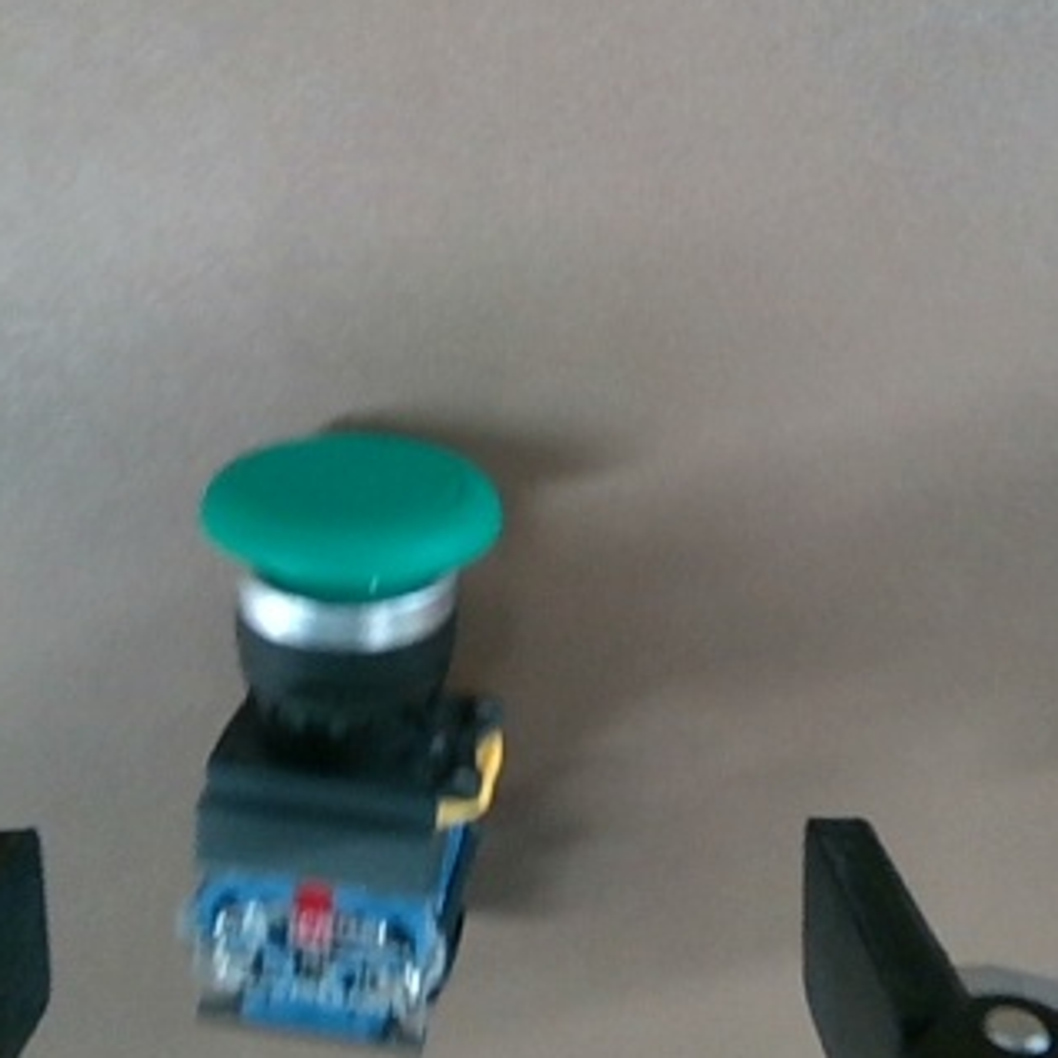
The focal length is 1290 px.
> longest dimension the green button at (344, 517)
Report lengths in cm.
3.8 cm.
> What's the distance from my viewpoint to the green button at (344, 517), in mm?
163 mm.
